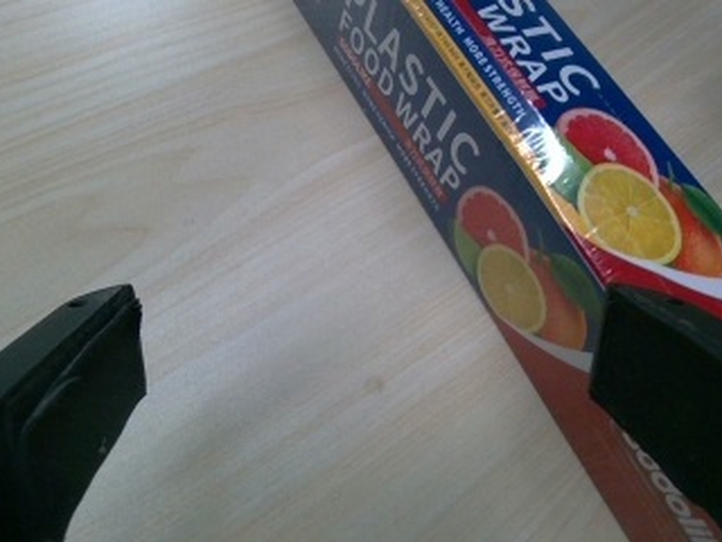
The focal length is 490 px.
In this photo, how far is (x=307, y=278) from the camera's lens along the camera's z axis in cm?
16.8

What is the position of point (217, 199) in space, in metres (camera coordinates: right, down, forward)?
(-0.052, -0.026, 0.172)

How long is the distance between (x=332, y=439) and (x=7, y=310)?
109 mm

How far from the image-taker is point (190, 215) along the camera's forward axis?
0.167 metres

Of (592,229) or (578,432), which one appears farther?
(578,432)

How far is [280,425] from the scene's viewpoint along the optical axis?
14.8 centimetres

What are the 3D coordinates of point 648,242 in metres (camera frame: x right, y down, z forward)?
(0.076, -0.008, 0.137)

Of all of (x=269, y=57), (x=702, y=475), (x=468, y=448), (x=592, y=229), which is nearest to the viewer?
(x=702, y=475)

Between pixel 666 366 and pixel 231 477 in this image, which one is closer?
pixel 666 366

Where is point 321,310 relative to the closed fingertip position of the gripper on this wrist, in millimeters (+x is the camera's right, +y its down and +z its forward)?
(-14, 7, 52)

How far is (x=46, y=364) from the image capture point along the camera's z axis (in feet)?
0.202

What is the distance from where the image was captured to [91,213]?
15.9 centimetres

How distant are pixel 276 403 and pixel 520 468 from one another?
8.1 cm

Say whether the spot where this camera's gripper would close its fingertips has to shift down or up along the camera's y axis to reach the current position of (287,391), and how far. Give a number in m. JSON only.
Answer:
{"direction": "down", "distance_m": 0.032}

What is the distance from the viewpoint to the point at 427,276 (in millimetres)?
180

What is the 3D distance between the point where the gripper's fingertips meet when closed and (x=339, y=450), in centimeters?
6.1

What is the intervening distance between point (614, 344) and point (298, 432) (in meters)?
0.094

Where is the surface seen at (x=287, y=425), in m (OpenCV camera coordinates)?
(-0.023, 0.047, 0.148)

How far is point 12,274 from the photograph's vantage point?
0.478 feet

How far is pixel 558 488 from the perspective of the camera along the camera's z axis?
0.529 ft

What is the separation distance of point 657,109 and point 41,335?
269mm

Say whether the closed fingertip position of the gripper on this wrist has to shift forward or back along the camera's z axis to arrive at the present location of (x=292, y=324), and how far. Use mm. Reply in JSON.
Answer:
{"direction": "forward", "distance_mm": 48}

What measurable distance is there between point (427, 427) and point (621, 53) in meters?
0.213

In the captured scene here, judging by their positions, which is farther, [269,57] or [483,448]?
[269,57]

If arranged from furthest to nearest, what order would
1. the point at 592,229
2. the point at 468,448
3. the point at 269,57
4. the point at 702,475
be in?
the point at 269,57 → the point at 468,448 → the point at 592,229 → the point at 702,475

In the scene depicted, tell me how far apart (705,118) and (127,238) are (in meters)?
0.265

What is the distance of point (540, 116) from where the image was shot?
147 millimetres
